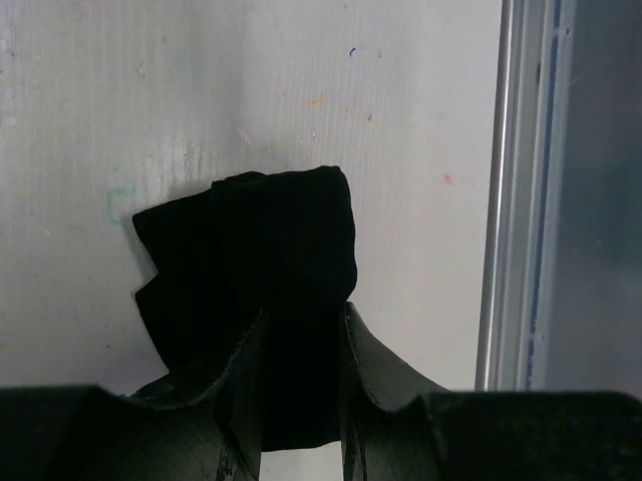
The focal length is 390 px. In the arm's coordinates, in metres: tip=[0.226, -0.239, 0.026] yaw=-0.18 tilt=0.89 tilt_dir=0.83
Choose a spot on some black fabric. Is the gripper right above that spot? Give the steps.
Black fabric: at (256, 246)
Spot straight below the gripper: (305, 308)
Offset right in the picture ~ -0.023 m
Offset up in the picture ~ 0.026 m
Picture right, in the arm's axes = (cos(yaw), sin(yaw)) = (cos(-0.18), sin(-0.18)) = (0.984, -0.179)
Picture up, in the arm's axes = (-sin(yaw), cos(yaw)) = (0.179, 0.984)
Move = offset right * picture right + offset up * picture up = -0.023 * (0.984, -0.179) + 0.026 * (0.179, 0.984) = (-0.018, 0.030) m
Goal = tip + move = (0.226, -0.239) + (-0.018, 0.030) = (0.208, -0.209) m
Length of the move = sqrt((-0.018)**2 + 0.030**2) = 0.035 m
Lined up (within 0.02 m)? 0.035 >= 0.02, so no
